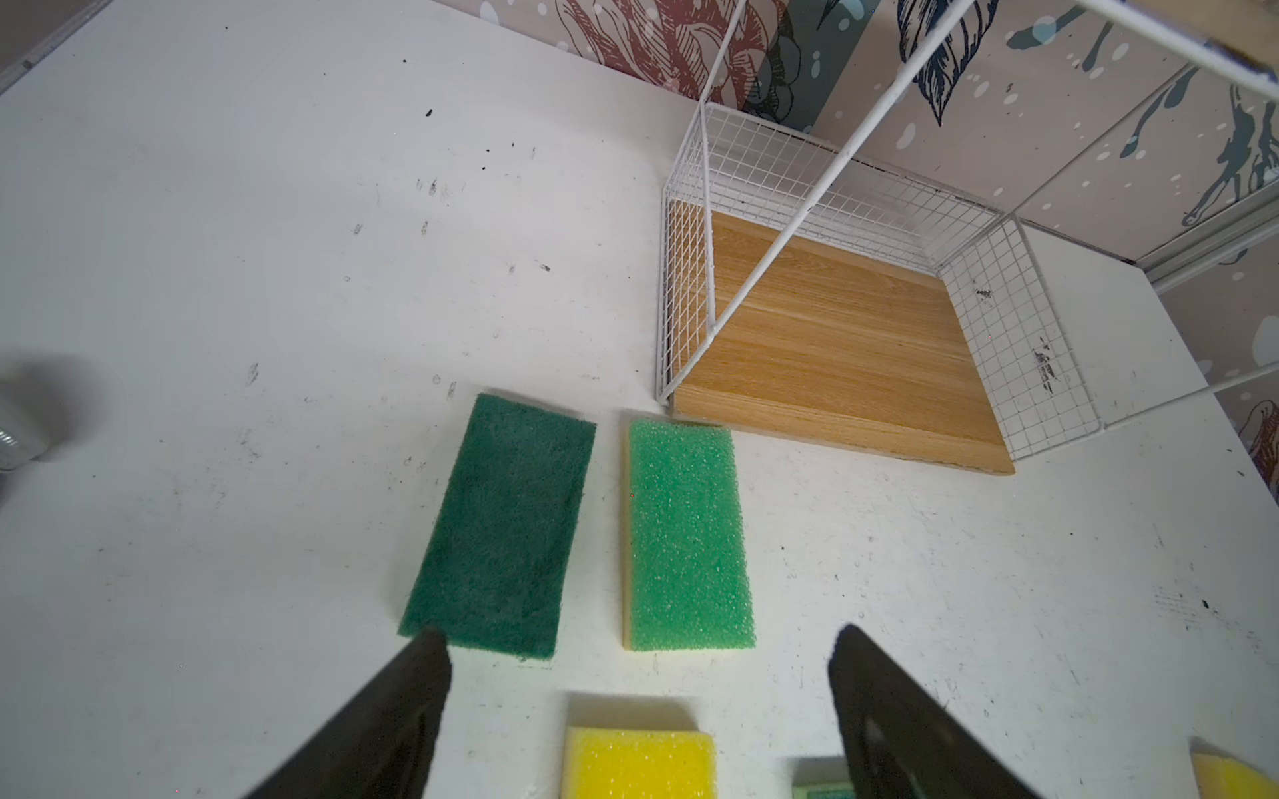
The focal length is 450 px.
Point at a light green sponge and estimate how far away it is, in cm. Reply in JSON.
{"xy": [685, 533], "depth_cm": 25.0}
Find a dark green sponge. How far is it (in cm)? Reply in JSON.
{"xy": [501, 526], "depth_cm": 22.3}
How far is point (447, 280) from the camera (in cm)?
29.8
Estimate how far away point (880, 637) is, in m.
0.281
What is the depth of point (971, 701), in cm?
28.0
